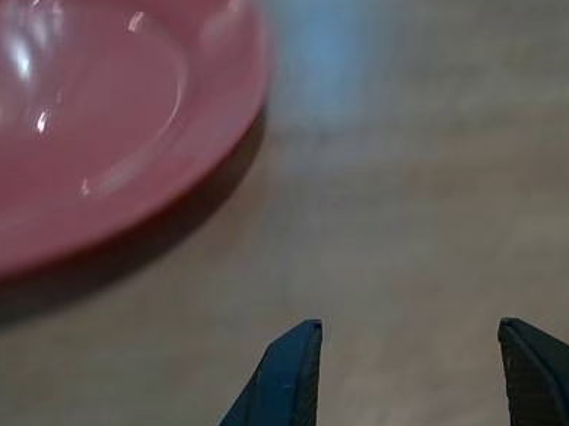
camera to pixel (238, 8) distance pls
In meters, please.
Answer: 0.244 meters
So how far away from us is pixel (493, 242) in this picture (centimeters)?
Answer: 17.3 centimeters
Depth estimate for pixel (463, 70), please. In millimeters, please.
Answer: 241 millimeters
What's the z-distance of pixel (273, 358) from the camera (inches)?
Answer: 3.5 inches
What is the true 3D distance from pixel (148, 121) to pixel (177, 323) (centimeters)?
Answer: 8.4 centimeters
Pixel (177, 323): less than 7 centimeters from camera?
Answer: no
